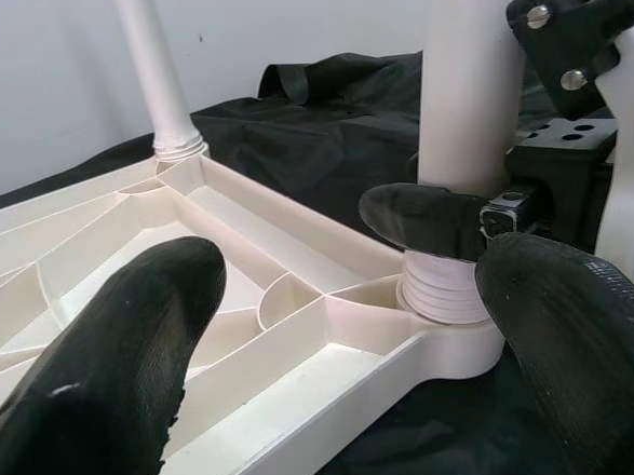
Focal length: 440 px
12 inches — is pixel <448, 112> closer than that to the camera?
Yes.

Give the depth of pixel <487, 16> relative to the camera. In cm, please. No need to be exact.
14 centimetres.

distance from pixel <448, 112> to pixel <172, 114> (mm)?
325 millimetres.

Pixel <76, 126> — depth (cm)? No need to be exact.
57 centimetres.

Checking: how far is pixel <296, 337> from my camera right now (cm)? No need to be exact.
21 centimetres.

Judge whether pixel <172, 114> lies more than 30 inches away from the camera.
No.

